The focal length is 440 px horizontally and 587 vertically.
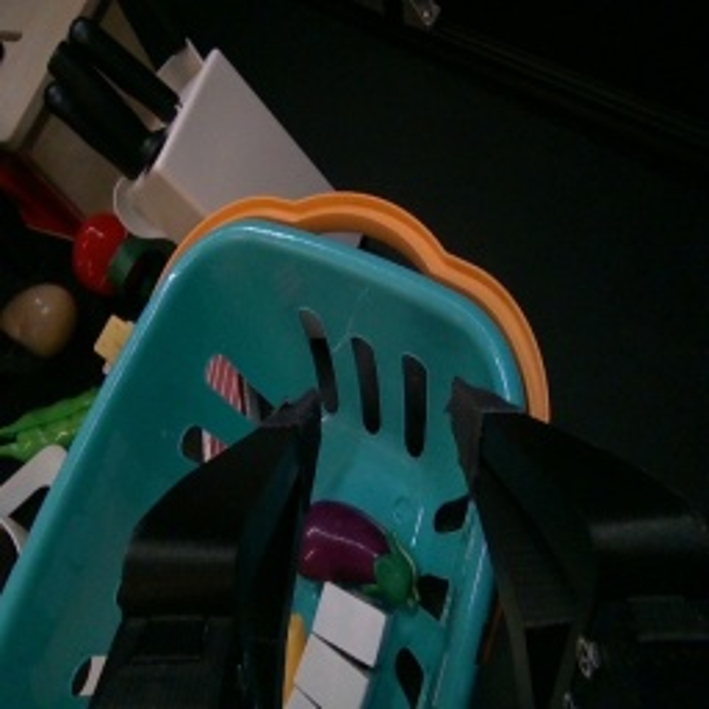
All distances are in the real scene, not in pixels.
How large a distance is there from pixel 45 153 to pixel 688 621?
0.452m

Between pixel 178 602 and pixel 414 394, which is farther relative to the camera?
pixel 414 394

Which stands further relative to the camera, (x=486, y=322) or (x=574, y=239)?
(x=574, y=239)

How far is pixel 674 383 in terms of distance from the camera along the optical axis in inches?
10.65

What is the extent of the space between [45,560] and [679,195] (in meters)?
0.414

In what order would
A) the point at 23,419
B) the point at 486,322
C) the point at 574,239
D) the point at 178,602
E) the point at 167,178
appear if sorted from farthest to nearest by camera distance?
the point at 23,419, the point at 574,239, the point at 167,178, the point at 486,322, the point at 178,602

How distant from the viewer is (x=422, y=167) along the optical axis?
14.07 inches

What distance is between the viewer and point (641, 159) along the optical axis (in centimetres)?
31.9

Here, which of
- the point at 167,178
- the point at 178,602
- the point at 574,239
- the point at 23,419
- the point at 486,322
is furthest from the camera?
the point at 23,419

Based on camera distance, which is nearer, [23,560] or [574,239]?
[23,560]

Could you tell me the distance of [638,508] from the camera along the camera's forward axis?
2.94 inches

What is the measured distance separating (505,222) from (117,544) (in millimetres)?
297

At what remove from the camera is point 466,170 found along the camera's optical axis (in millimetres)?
348

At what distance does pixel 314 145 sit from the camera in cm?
38.8

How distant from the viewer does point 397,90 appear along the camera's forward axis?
15.26 inches

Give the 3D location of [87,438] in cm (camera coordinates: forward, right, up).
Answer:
(19.7, -12.2, -2.5)

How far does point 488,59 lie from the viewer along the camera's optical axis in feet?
1.207

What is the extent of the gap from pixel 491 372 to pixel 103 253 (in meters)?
0.347

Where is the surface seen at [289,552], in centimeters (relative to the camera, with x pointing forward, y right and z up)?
(11.3, -1.7, -3.7)

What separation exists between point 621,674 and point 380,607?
0.192 meters

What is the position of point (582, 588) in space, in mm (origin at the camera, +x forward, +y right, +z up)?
(74, 39, -29)

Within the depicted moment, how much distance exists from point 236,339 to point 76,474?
0.095 m

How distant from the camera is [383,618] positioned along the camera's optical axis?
230 millimetres
